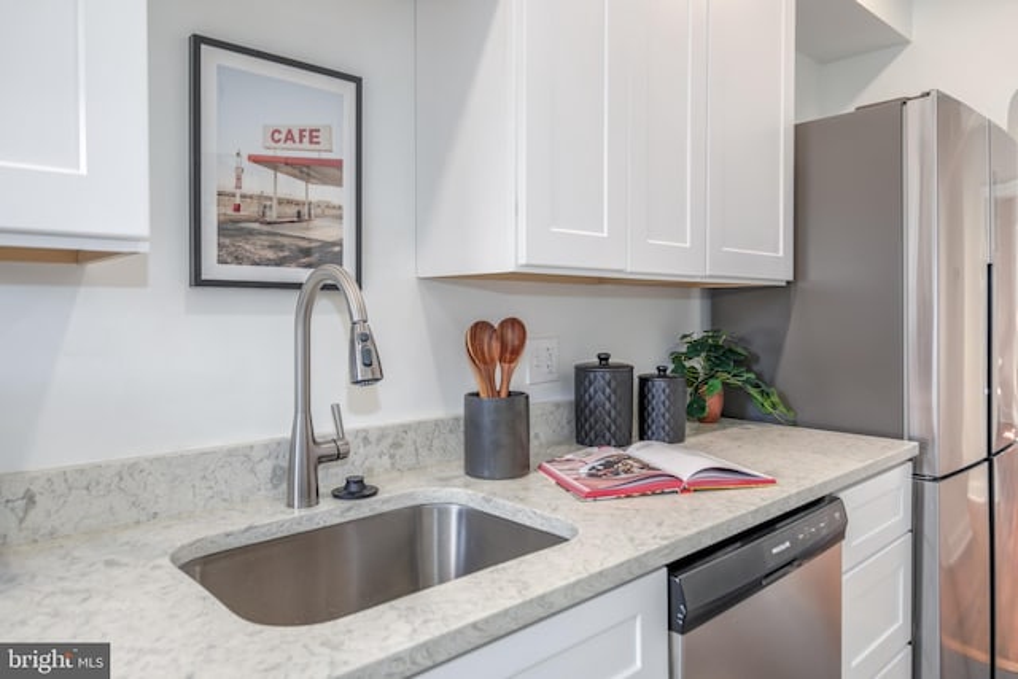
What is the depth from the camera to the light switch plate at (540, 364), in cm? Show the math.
Edge pixels: (539, 338), (539, 383)
True span parallel to the image plane ≈ 11.6 cm
Span in the image = 383 − 338 = 45 px
Focal length ≈ 680 px
Distance from the camera = focal length × true span / span in the image = 680 × 11.6 / 45 = 175.3 cm
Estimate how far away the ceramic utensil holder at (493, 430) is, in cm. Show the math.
Edge pixels: (511, 391), (511, 479)
True span parallel to the image plane ≈ 17.8 cm
Span in the image = 479 − 391 = 88 px
Distance from the camera = focal length × true span / span in the image = 680 × 17.8 / 88 = 137.5 cm
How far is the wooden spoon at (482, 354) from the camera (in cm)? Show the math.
Edge pixels: (480, 320), (487, 398)
True span parallel to the image plane ≈ 16.5 cm
Span in the image = √((487 − 480)² + (398 − 320)²) = 78 px
Distance from the camera = focal length × true span / span in the image = 680 × 16.5 / 78 = 143.8 cm
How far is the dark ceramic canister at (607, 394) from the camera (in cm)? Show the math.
Edge pixels: (603, 352), (603, 446)
True span parallel to the image plane ≈ 23.0 cm
Span in the image = 446 − 352 = 94 px
Distance from the camera = focal length × true span / span in the image = 680 × 23.0 / 94 = 166.4 cm
